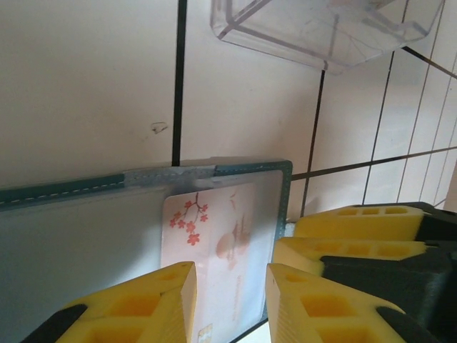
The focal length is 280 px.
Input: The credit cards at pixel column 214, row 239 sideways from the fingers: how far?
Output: Left by 0.008 m
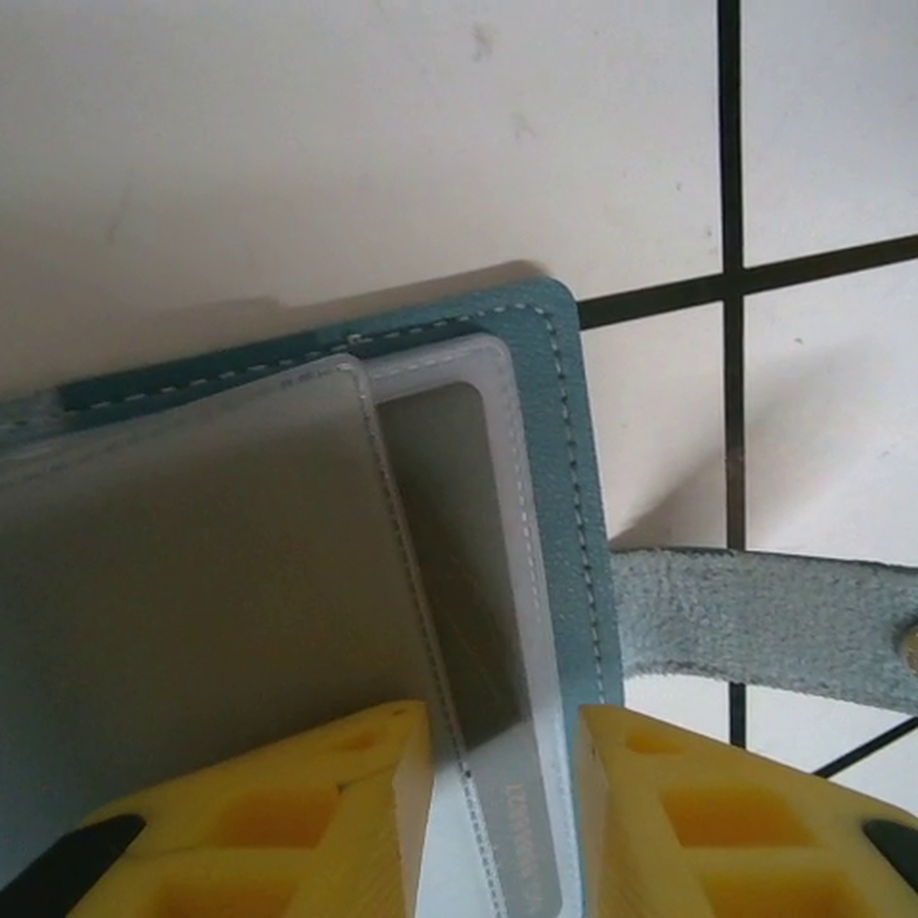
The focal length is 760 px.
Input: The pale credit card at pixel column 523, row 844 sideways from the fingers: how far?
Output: Right by 0.003 m
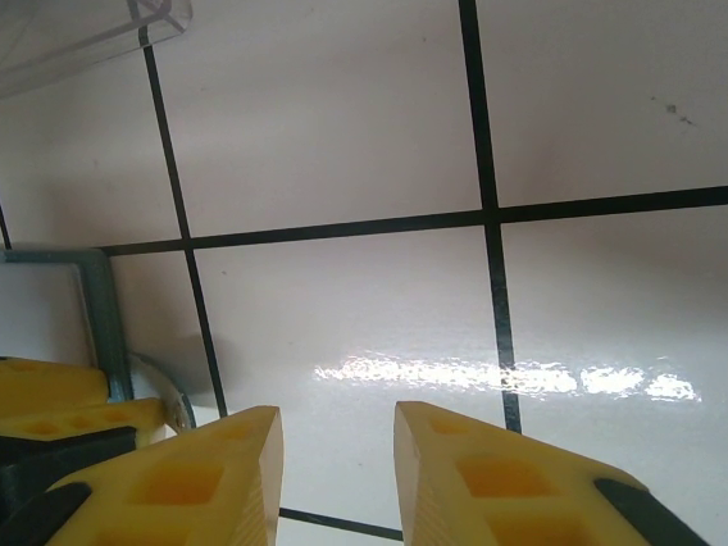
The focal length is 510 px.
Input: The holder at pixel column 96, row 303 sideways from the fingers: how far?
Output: Left by 0.089 m
